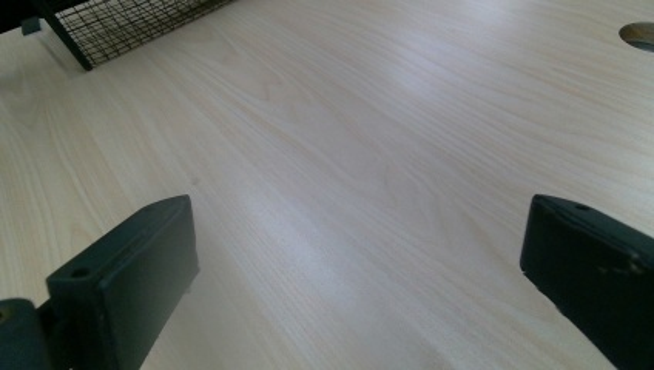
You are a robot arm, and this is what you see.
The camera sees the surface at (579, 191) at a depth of 19.7 cm.
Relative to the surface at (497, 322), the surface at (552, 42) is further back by 12.9 cm.
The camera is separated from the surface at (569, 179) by 20.2 cm.
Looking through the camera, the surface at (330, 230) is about 19.8 cm away.
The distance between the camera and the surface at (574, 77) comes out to 25.7 cm.
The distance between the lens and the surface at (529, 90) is 25.4 cm.
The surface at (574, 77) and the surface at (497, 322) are 21.1 cm apart.
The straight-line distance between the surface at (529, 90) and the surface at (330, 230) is 19.1 cm.
